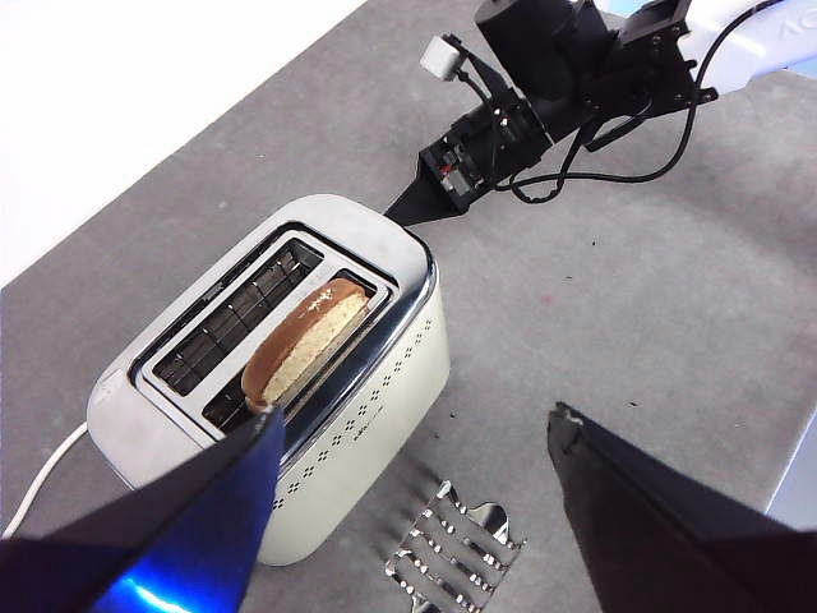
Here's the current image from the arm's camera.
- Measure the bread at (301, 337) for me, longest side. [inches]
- Probably 3.7 inches.
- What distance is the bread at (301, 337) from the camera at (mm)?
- That's 347 millimetres.
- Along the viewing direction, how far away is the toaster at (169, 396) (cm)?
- Estimated at 38.5 centimetres.
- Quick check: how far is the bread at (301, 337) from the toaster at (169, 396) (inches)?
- About 4.3 inches apart.
